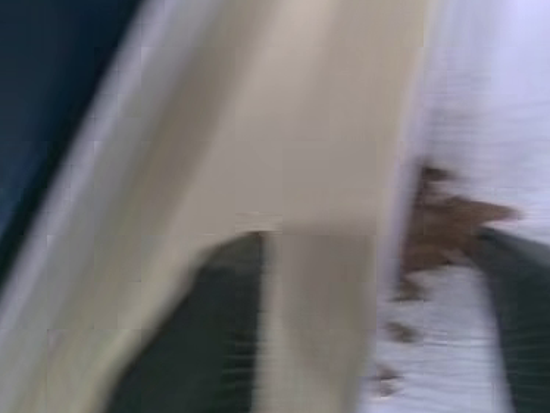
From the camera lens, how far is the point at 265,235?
0.293ft

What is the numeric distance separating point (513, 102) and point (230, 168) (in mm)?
61

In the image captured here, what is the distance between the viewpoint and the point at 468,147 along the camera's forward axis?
0.11 metres

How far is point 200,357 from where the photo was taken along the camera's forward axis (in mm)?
68

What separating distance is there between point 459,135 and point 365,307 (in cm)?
3.9

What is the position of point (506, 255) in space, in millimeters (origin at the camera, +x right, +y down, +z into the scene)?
(34, 7, 83)

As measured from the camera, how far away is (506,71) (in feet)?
0.39

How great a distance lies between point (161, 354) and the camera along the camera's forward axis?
2.71 inches

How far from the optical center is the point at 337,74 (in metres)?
0.11

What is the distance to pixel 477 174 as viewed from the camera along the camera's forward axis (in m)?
0.11

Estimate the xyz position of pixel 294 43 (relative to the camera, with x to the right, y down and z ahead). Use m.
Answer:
(0.004, -0.032, 0.115)

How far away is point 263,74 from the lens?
113mm

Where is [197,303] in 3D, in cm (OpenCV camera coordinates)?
(-1.0, 1.2, 7.5)

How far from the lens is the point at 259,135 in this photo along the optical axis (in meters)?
0.11

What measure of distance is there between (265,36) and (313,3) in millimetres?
12

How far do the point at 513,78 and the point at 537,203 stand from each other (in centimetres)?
2.7
